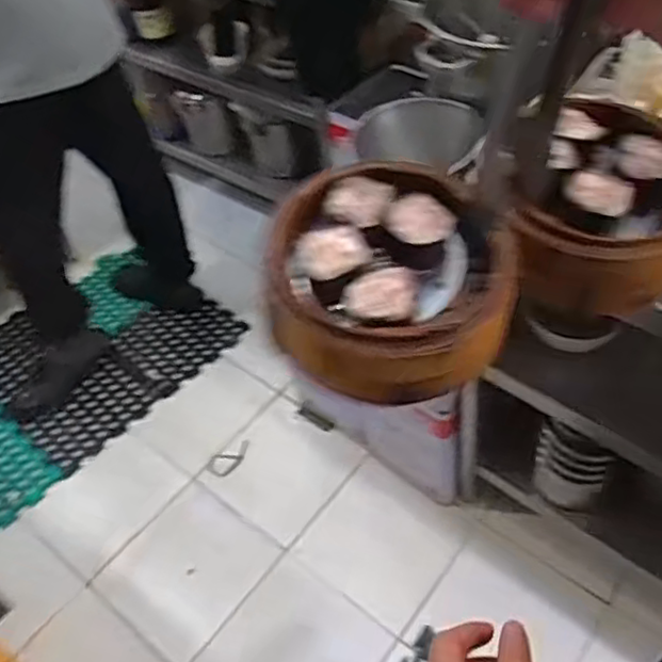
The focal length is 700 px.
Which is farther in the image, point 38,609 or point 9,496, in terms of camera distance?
point 9,496

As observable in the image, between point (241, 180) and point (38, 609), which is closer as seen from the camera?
point (38, 609)

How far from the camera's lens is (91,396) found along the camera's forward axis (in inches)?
78.30

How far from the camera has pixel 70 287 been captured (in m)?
2.124

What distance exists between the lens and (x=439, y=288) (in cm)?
40.2

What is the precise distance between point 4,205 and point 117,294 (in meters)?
0.406

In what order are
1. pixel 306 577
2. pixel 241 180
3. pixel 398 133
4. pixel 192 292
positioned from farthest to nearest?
pixel 241 180, pixel 192 292, pixel 306 577, pixel 398 133

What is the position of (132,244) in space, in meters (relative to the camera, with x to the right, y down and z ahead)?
(-0.574, -0.259, 2.087)

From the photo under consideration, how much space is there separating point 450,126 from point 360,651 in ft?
3.353

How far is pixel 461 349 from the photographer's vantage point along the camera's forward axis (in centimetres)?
36.5

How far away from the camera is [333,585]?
4.929ft

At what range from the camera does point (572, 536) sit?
4.920ft

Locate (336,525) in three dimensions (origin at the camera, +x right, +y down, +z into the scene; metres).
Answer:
(0.016, 0.417, 1.561)

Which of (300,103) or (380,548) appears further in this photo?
(300,103)

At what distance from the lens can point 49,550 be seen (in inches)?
65.59

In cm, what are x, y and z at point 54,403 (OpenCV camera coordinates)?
(-74.3, 19.0, 199.2)

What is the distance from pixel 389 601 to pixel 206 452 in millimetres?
595

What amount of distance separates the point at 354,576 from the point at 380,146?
889mm

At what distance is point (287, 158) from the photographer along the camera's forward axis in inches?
87.35

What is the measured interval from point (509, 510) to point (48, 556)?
103.2cm

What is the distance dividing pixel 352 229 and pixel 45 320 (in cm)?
189.7

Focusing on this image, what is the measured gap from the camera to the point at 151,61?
2120mm

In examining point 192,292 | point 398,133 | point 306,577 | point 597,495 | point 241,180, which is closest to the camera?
point 398,133
